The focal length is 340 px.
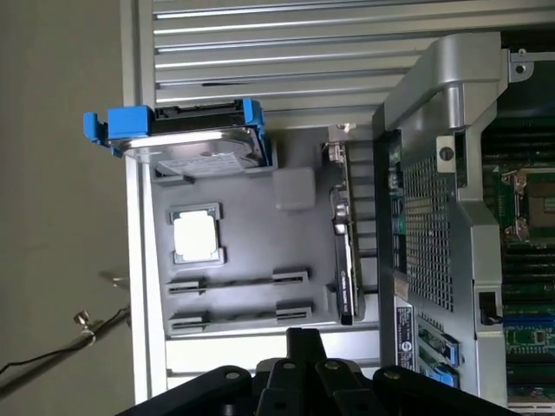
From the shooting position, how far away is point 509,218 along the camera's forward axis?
13.77 inches

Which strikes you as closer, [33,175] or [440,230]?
[440,230]

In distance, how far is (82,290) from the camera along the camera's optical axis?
124.5cm

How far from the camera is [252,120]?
8.41 inches

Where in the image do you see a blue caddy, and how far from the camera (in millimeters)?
[195, 148], 241 millimeters

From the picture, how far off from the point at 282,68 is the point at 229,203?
0.162 meters

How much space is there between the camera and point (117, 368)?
120.6 centimetres

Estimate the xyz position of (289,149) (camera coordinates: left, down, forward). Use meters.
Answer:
(-0.013, -0.068, 0.370)

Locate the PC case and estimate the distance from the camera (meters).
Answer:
(434, 113), 0.244 meters

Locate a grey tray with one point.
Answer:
(251,217)

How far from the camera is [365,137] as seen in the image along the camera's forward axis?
1.226 ft

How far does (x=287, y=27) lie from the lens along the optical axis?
1.251ft

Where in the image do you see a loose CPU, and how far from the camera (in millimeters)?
(197, 236), 352 millimeters

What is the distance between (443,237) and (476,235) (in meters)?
0.038

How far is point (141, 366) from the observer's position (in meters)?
0.371

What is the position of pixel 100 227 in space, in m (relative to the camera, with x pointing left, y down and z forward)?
(0.651, 0.057, 1.250)

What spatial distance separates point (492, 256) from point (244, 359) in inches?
10.74

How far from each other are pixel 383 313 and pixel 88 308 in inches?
48.14

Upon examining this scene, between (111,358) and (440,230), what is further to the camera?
(111,358)

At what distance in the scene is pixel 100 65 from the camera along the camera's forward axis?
1.276 meters

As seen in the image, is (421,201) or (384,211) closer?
(421,201)
